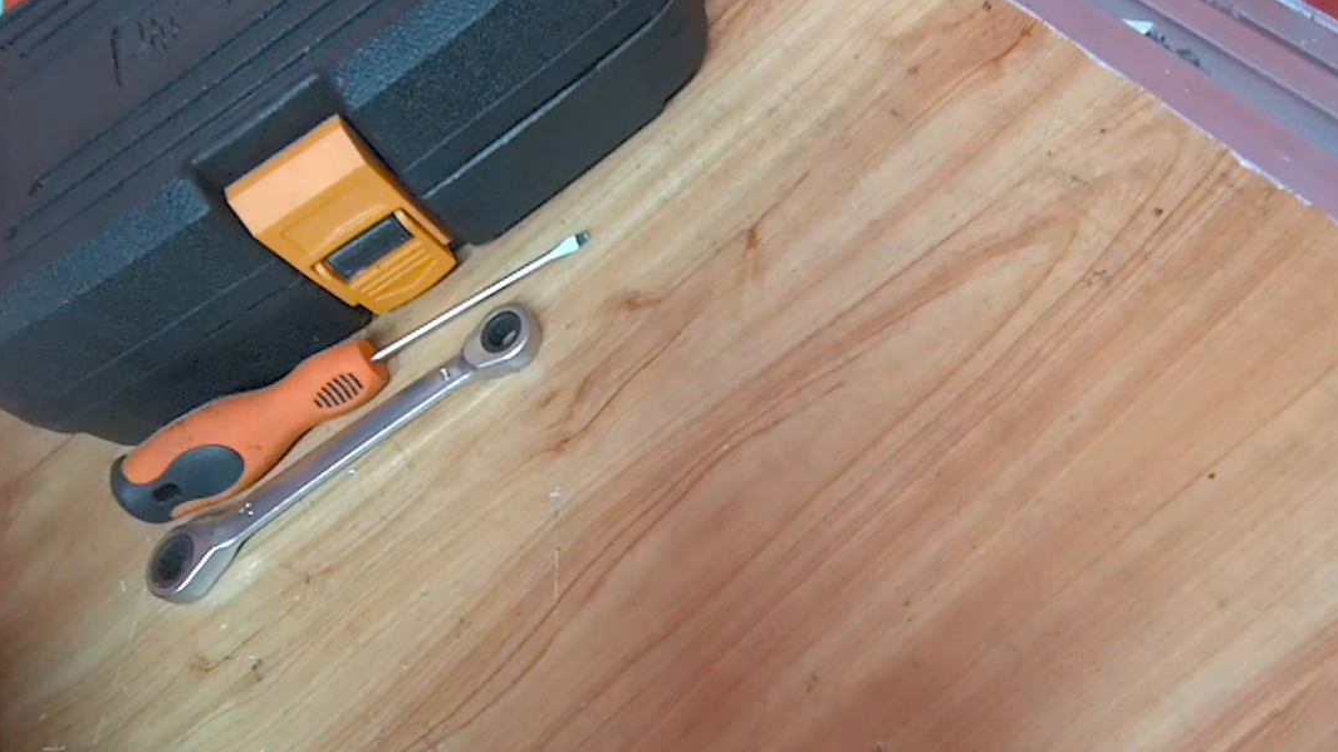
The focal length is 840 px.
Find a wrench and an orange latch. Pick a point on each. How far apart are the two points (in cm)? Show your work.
Wrench: at (197, 550), depth ~ 25.3 cm
Orange latch: at (323, 205), depth ~ 22.9 cm
Gap in the image plane ~ 10.3 cm
Depth gap = 25.3 - 22.9 = 2.4 cm
Total distance = sqrt(gap in the image plane**2 + depth gap**2) = sqrt(10.3**2 + 2.4**2) = 10.6 cm
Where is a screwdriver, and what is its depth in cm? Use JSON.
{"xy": [223, 445], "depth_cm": 24.9}
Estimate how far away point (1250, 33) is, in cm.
28.0
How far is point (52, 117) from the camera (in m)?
0.248
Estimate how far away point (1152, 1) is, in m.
0.298
